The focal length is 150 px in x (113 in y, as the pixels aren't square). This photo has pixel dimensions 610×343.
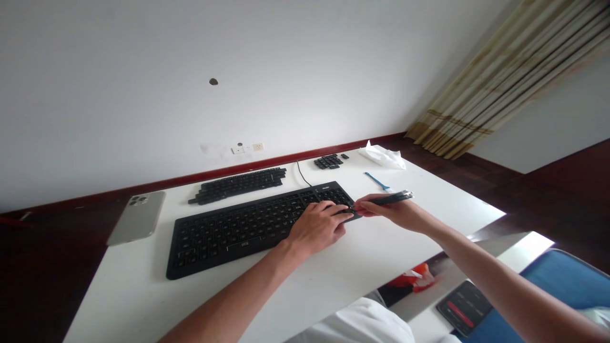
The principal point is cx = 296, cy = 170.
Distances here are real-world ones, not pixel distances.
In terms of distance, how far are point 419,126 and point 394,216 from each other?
234.7 cm

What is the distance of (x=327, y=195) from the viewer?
0.407 metres

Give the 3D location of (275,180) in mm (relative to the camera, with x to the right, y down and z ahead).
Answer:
(-67, 42, 463)

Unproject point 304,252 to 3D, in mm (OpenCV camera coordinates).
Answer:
(14, 192, 262)

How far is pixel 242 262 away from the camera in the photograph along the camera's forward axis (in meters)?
0.282

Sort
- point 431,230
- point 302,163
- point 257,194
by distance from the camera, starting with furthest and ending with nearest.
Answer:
point 302,163 > point 257,194 > point 431,230

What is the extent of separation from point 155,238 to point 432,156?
2416mm

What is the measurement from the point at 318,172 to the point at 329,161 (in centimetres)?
8.7

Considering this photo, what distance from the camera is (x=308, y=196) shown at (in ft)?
1.322

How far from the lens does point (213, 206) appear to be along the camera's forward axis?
0.380 metres

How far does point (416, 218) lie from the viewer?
0.843ft

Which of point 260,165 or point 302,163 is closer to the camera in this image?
point 302,163

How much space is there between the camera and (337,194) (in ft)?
1.346

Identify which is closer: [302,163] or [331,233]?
[331,233]

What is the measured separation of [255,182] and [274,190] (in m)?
0.076

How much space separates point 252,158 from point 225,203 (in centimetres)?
116.7

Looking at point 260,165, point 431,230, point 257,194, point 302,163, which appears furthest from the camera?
point 260,165

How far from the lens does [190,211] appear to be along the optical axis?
37.0 centimetres

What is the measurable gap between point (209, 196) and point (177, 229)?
0.115 m

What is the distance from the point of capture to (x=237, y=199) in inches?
15.70

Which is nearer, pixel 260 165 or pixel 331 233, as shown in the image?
pixel 331 233

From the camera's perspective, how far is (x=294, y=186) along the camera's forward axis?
0.440 metres

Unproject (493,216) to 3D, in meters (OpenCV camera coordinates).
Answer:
(0.502, 0.155, 0.375)
